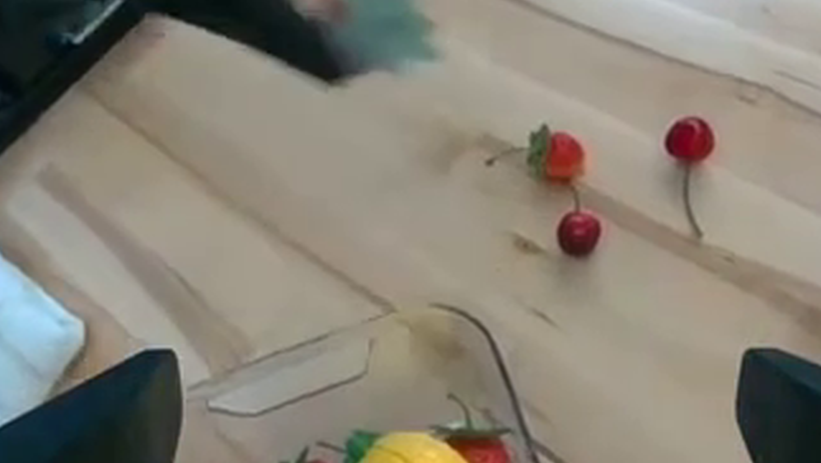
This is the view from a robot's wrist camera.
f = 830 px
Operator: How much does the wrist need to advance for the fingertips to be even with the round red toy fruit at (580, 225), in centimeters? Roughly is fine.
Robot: 30 centimeters
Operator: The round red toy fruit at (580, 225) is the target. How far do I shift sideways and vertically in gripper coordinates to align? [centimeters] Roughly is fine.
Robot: Right: 8 centimeters, down: 8 centimeters
